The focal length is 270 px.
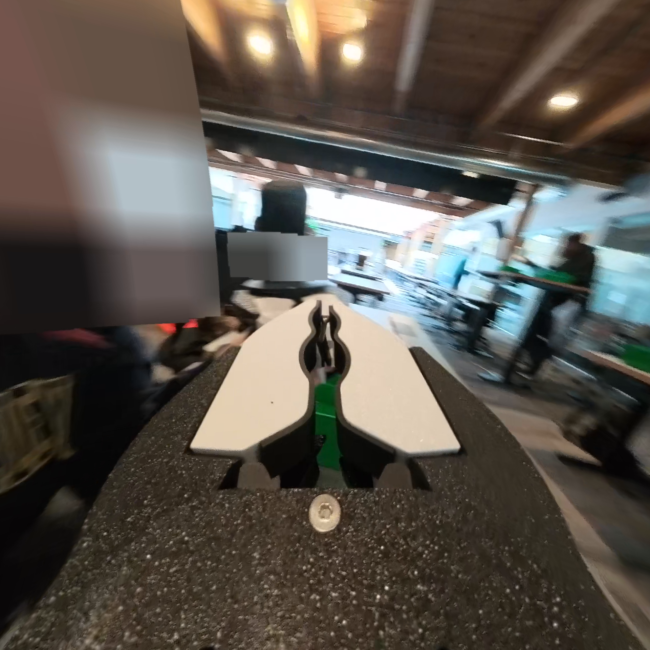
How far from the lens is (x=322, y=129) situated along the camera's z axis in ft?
14.261

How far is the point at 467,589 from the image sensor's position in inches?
1.57

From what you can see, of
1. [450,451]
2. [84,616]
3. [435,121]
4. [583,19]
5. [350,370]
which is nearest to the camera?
[84,616]

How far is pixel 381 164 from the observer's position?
479.9 centimetres

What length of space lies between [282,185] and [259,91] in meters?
5.633

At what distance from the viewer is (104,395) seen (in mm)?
294

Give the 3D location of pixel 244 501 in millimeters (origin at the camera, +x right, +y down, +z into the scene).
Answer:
(-15, 32, 50)

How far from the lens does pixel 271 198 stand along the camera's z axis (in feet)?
0.721

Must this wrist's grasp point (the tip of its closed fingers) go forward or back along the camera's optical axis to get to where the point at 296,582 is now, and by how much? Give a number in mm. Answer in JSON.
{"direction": "back", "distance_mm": 102}

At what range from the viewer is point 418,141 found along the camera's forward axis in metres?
4.262

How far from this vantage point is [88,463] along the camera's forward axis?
0.299 m

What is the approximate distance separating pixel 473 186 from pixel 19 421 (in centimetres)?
590.1

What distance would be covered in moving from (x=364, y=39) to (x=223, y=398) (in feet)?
15.057

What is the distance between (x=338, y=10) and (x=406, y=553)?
14.435 feet

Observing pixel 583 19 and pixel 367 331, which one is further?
pixel 583 19

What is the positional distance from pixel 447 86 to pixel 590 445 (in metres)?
4.412

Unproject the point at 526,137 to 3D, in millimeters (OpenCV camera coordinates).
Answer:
(2827, -2633, 3824)

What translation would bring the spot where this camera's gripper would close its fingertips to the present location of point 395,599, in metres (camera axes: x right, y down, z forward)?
(0.010, 0.049, -0.104)

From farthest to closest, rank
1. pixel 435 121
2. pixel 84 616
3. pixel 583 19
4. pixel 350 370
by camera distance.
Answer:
1. pixel 435 121
2. pixel 583 19
3. pixel 350 370
4. pixel 84 616

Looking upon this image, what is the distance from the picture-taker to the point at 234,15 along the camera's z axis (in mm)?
3232

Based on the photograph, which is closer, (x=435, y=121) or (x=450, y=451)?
(x=450, y=451)

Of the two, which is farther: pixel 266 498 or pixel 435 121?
pixel 435 121

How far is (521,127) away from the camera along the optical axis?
13.570ft

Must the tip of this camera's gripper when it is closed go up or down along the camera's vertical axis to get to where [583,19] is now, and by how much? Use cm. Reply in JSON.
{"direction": "up", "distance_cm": 235.3}

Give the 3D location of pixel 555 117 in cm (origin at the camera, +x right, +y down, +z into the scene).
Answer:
(322.6, -289.9, 381.9)

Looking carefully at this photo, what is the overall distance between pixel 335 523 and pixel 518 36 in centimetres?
445.6

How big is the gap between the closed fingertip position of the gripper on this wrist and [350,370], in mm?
63
